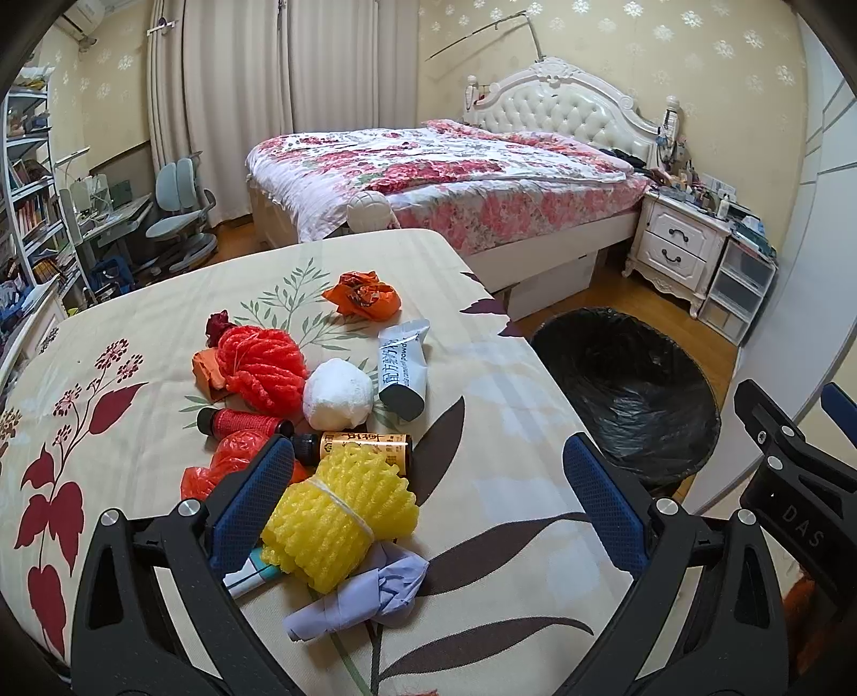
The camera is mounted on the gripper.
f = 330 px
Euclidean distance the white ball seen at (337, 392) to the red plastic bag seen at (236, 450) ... 65 mm
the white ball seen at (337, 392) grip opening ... 42 mm
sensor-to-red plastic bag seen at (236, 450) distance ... 137 mm
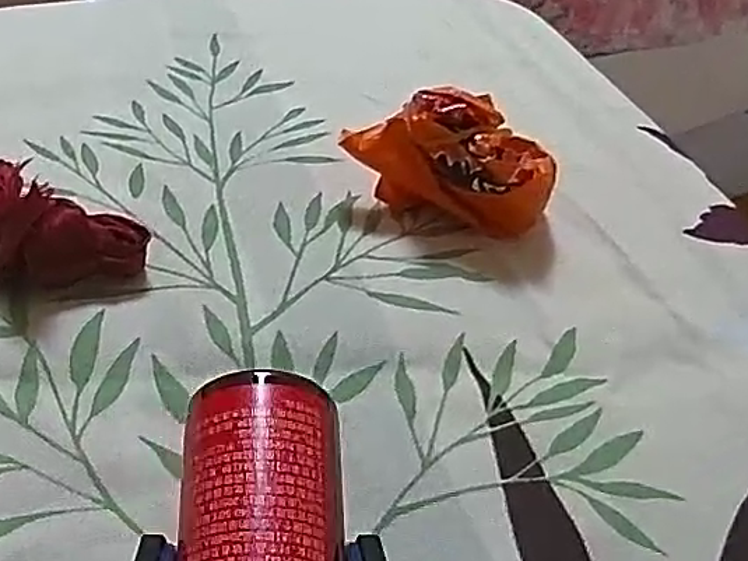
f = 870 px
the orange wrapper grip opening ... 37 mm
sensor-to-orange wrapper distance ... 246 mm
